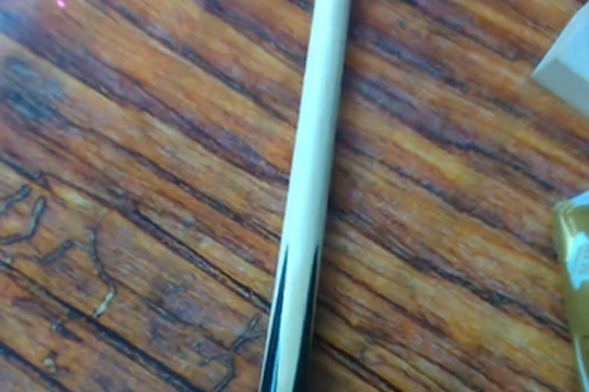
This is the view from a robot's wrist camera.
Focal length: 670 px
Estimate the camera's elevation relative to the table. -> 26.4 cm
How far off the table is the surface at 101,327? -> 0.0 cm
